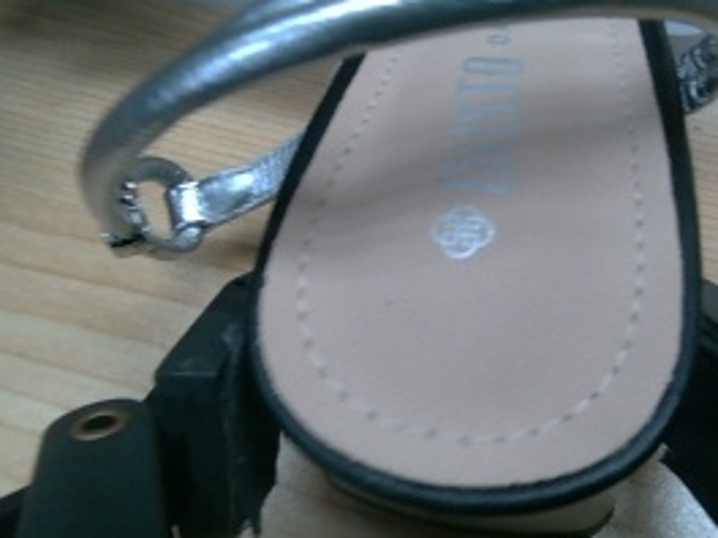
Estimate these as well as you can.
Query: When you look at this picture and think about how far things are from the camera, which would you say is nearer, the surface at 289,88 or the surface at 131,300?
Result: The surface at 131,300.
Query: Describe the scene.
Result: A sandal with a beige insole, black edging and shiny silver straps is seen up close, with its heel end between the black jaws of a gripper. Behind it is a light wood-grain surface. The insole has a stitched border and silver printed lettering with a small emblem.
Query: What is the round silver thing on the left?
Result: A metal strap ring
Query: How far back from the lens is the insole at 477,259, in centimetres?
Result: 6.6 centimetres.
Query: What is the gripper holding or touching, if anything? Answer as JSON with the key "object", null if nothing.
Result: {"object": "sandal"}
